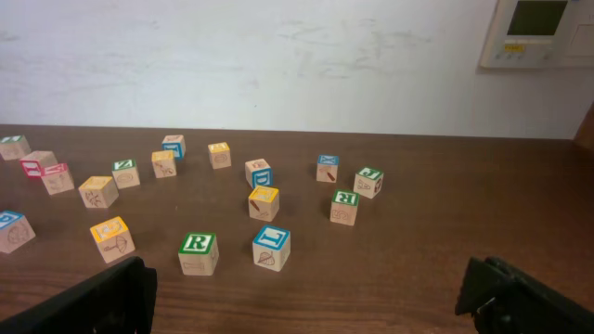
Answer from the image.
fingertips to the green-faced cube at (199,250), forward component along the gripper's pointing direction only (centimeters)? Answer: 16.2 cm
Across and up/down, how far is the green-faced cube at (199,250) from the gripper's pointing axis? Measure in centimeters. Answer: left 9.5 cm; down 12.7 cm
